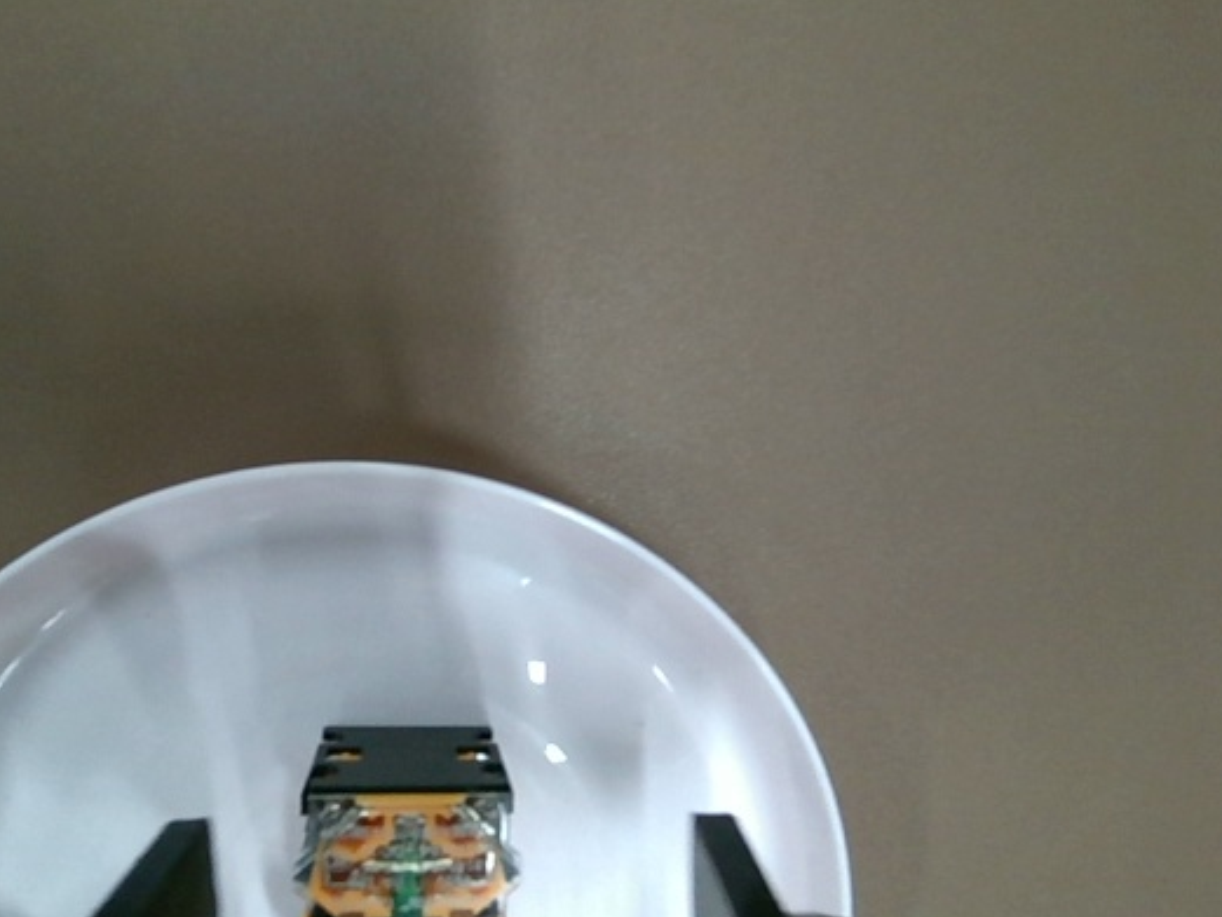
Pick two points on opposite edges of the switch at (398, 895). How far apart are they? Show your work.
Real size ≈ 3.4 cm
Edge pixels: (297, 878), (505, 914)
Size in pixels = √((505 - 297)² + (914 - 878)²) = 211 px
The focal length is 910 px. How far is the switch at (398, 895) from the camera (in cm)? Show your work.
Distance from the camera = focal length × real size / size in pixels = 910 × 3.4 / 211 = 14.7 cm
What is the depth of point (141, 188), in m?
0.153
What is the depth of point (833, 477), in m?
0.175
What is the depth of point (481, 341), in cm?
16.4
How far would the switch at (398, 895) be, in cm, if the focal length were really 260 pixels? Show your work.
Distance from the camera = focal length × real size / size in pixels = 260 × 3.4 / 211 = 4.2 cm
